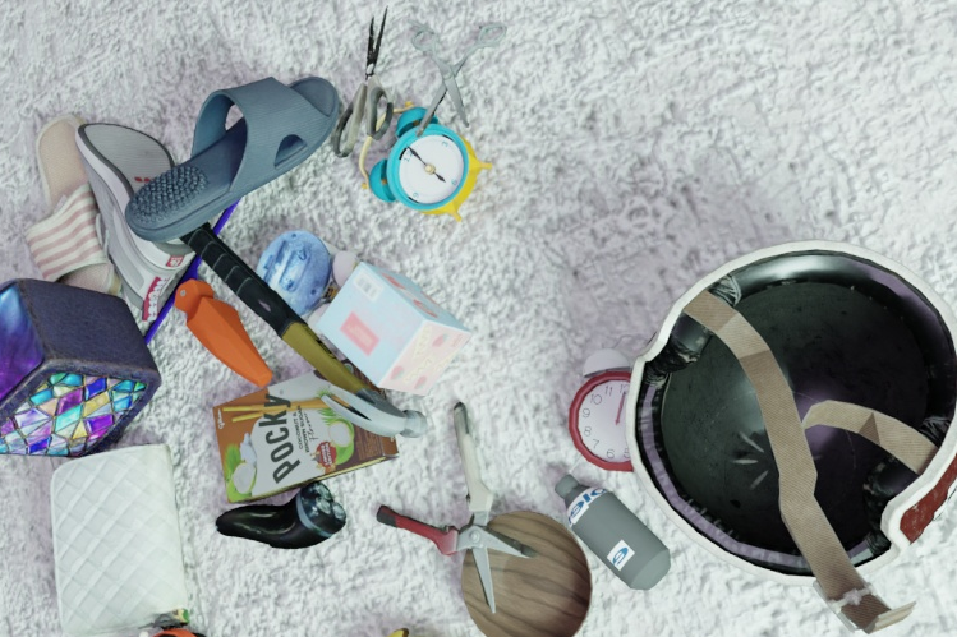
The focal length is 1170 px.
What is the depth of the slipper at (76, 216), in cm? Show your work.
Opposite edges: (55, 117), (95, 291)
Physical span parallel to the image plane ~ 21.1 cm
Span in pixels = sqrt((95 - 55)**2 + (291 - 117)**2) = 179 px
Distance = focal length * physical span / span in pixels = 1170 * 21.1 / 179 = 137.9 cm
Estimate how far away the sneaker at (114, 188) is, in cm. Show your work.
Opposite edges: (95, 123), (150, 322)
Physical span parallel to the image plane ~ 23.1 cm
Span in pixels = sqrt((150 - 95)**2 + (322 - 123)**2) = 206 px
Distance = focal length * physical span / span in pixels = 1170 * 23.1 / 206 = 131.2 cm
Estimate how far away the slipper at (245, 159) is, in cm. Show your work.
Opposite edges: (125, 216), (334, 86)
Physical span parallel to the image plane ~ 24.5 cm
Span in pixels = sqrt((334 - 125)**2 + (216 - 86)**2) = 246 px
Distance = focal length * physical span / span in pixels = 1170 * 24.5 / 246 = 116.5 cm
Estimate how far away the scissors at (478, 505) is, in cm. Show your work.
Opposite edges: (378, 509), (497, 607)
Physical span parallel to the image plane ~ 13.7 cm
Span in pixels = sqrt((497 - 378)**2 + (607 - 509)**2) = 154 px
Distance = focal length * physical span / span in pixels = 1170 * 13.7 / 154 = 104.1 cm
